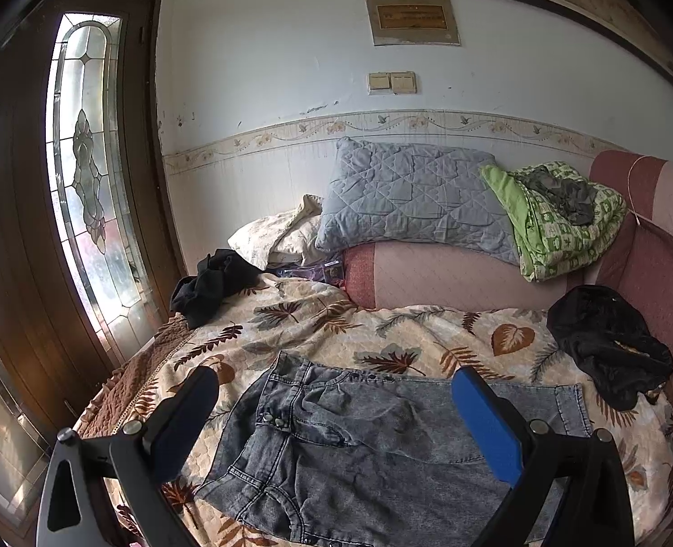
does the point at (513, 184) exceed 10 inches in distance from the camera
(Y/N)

Y

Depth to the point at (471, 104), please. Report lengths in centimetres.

77.2 centimetres

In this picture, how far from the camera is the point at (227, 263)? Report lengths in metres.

0.842 metres

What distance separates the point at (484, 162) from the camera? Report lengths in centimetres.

74.1 centimetres

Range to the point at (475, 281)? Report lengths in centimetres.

71.6 centimetres

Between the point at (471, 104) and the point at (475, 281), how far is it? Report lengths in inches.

25.3 inches

